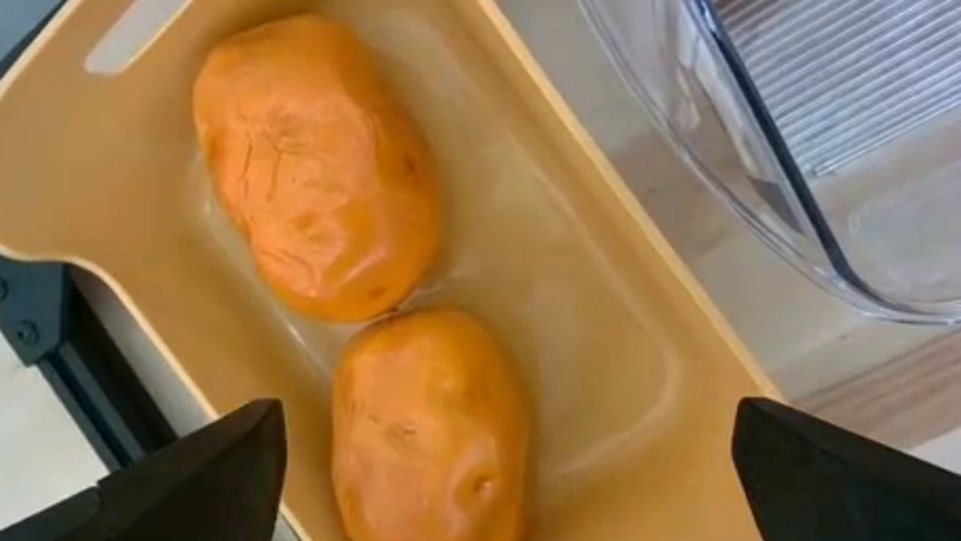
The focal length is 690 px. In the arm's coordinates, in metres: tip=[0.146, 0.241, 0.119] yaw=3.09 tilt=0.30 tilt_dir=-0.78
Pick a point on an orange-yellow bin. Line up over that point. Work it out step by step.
Orange-yellow bin: pixel (653, 330)
Where the gripper would land: (565, 318)
Error right in the picture ≈ 0.029 m
Error up in the picture ≈ -0.003 m
Picture right, in the arm's axes = (cos(yaw), sin(yaw)) = (cos(3.09), sin(3.09)) = (-0.999, 0.052)
Picture up, in the arm's axes = (-sin(yaw), cos(yaw)) = (-0.052, -0.999)
Move = error right × picture right + error up × picture up = 0.029 × (-0.999, 0.052) + (-0.003) × (-0.052, -0.999) = (-0.029, 0.005) m
New position = tip + move = (0.146, 0.241) + (-0.029, 0.005) = (0.117, 0.246) m
Length of the move = √((-0.029)² + 0.005²) = 0.029 m
Lined up before the move (within 0.02 m)? 0.029 ≥ 0.02, so no
